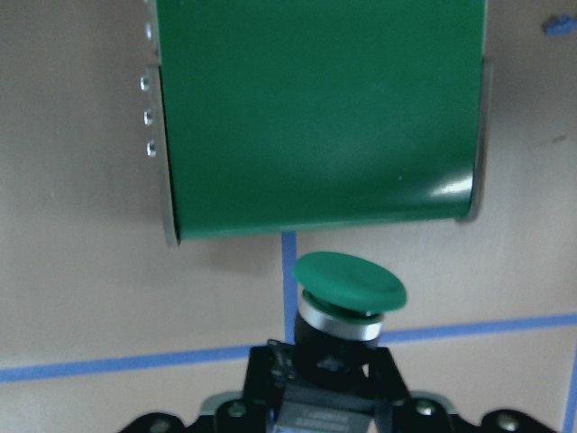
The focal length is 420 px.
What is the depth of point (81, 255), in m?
0.26
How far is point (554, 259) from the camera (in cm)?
31.4
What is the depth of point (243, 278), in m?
0.28
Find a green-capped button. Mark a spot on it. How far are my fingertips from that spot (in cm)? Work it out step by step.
Where the fingertips would meet: pixel (323, 368), depth ≈ 16.0 cm
Green-capped button: pixel (347, 281), depth ≈ 15.3 cm
Ahead = object depth - fingertip depth = 15.3 - 16.0 = -0.7 cm
Right of the fingertips ≈ 0.8 cm
Down from the fingertips ≈ -3.4 cm
Total distance = √(ahead² + right² + down²) = √((-0.7)² + 0.8² + (-3.4)²) = 3.6 cm
